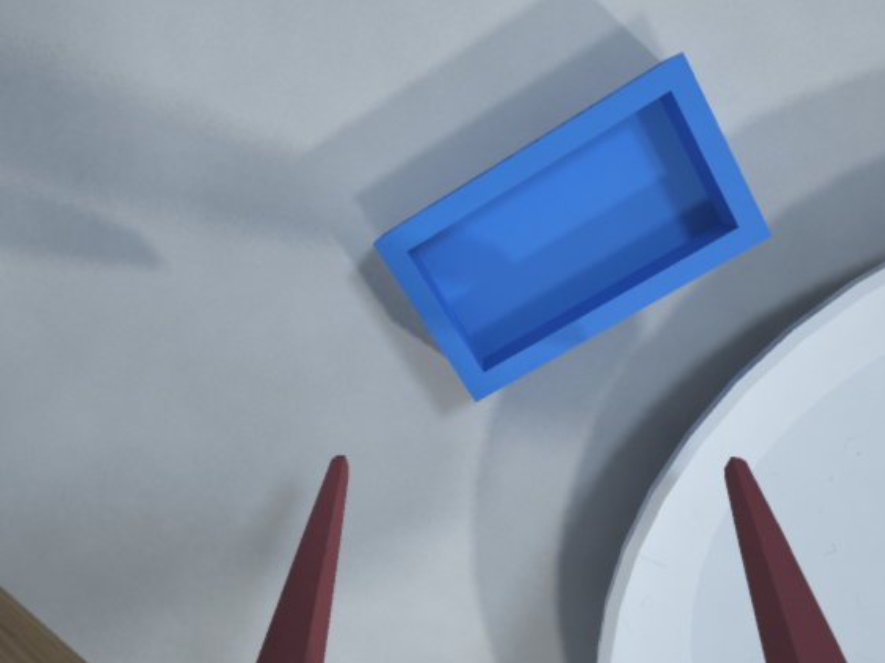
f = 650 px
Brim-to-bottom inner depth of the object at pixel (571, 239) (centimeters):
1.1 centimetres
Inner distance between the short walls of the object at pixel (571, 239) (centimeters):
6.5 centimetres
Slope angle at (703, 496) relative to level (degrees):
22°
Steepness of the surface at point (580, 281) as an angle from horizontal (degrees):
0°
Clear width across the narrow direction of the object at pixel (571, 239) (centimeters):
3.3 centimetres
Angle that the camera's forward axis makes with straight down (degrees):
16°
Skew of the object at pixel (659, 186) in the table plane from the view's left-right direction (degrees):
32°
